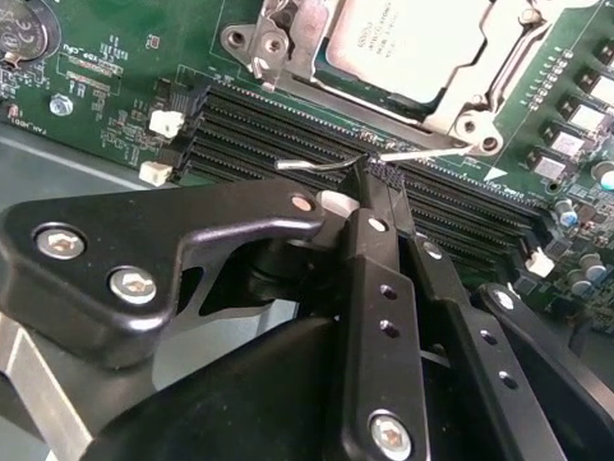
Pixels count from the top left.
**Question:** Which of the coin battery at (21, 22) and the point at (447, 415) is the camera farther from? Tell me briefly.
**Answer:** My answer is the coin battery at (21, 22).

**Question:** which one closer to camera, the thin silvery locking lever at (405, 156) or the cpu cover at (527, 32)? Tell me briefly.
**Answer:** That would be the cpu cover.

**Question:** The point at (195, 46) is less than 0.25 metres from camera, true? Write 1 for yes and 0 for no.
**Answer:** 1

**Question:** Tell me if the point at (81, 56) is farther away than the point at (188, 221). Write 1 for yes and 0 for no.
**Answer:** 1

**Question:** Range to the point at (207, 93)? Tell me briefly.
**Answer:** Roughly 0.169 metres.

**Question:** What's the camera depth reading for the point at (577, 37)? Tell me briefly.
**Answer:** Estimated at 0.152 metres.

**Question:** How far from the thin silvery locking lever at (405, 156) is the coin battery at (21, 22)? Tell me briefly.
**Answer:** 0.133 metres or so.

